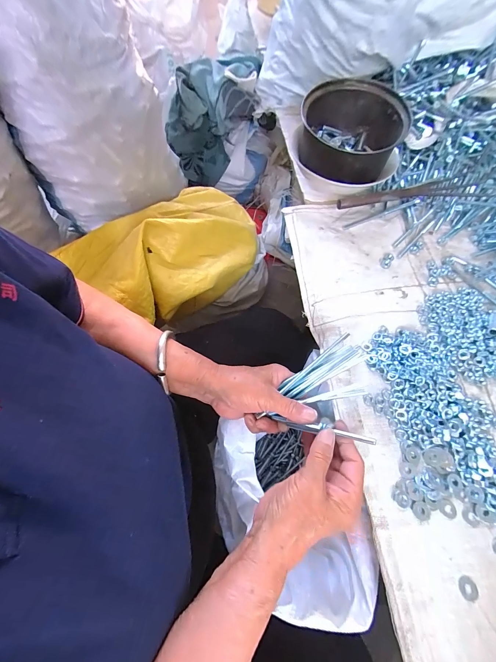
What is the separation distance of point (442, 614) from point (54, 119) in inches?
30.94

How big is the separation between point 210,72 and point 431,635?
98.3 cm

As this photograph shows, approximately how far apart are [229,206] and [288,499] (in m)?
0.578

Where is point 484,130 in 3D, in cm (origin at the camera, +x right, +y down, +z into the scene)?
(48.3, -40.9, 56.0)

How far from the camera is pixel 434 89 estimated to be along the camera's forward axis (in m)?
0.568

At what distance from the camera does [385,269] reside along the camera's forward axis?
1.489 feet

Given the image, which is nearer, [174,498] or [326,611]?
[174,498]

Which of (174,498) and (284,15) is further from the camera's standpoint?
(284,15)

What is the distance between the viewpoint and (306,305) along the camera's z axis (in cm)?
42.8

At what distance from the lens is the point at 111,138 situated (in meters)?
0.448

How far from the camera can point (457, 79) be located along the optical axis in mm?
556

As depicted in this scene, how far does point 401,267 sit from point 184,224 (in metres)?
0.372

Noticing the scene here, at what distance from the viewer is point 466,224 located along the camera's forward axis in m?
0.493

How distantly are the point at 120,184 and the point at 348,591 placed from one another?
2.302ft

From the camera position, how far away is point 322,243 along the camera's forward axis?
0.465 metres

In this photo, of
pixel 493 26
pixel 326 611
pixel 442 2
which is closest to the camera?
pixel 326 611

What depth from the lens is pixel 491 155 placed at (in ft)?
1.804

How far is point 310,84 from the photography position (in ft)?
1.889

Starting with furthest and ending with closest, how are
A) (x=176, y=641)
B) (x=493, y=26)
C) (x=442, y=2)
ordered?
(x=493, y=26) → (x=442, y=2) → (x=176, y=641)

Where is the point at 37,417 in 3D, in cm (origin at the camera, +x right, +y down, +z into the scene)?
(-14.3, 5.9, 18.6)

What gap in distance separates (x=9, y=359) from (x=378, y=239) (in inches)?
20.34

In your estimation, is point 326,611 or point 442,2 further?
point 442,2

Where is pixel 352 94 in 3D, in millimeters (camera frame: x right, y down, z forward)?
(179, -403, 467)
